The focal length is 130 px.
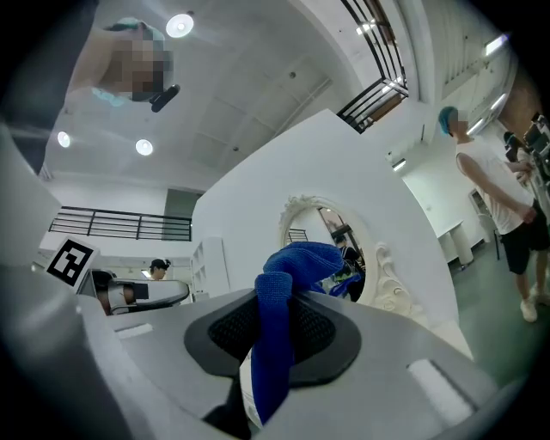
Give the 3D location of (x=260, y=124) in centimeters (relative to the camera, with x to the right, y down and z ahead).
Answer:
(-47.5, -342.6, 381.2)

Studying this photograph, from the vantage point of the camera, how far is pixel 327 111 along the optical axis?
0.655 meters

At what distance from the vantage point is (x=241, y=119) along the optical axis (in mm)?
3515

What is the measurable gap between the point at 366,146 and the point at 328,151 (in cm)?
20.8

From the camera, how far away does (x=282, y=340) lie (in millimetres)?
81

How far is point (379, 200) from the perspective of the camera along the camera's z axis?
1.498ft

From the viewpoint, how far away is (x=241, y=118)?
11.404ft

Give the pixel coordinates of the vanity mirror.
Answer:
(333, 226)

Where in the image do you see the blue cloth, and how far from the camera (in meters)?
(290,263), 0.099 meters

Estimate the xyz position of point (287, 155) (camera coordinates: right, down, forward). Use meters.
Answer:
(0.094, -0.506, 0.888)

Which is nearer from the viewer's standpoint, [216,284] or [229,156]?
[216,284]

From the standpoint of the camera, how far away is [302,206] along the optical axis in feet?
2.280

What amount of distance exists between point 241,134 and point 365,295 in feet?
16.928

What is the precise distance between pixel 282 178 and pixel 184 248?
3.345 meters

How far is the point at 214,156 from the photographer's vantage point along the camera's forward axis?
4.375 metres

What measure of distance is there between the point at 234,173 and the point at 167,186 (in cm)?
352.1

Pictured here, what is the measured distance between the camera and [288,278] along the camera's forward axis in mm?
91

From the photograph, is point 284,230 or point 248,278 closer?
point 284,230

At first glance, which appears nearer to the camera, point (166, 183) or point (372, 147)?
point (372, 147)
